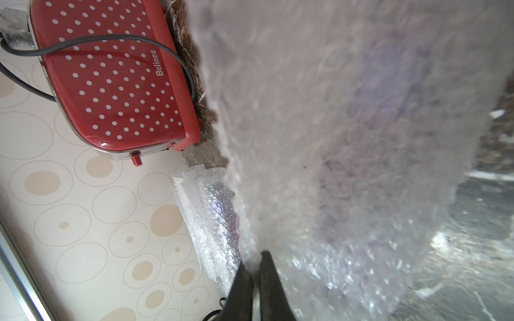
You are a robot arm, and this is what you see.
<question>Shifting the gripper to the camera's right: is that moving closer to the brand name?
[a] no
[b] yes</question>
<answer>a</answer>
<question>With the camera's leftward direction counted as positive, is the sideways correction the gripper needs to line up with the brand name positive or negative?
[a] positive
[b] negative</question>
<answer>a</answer>
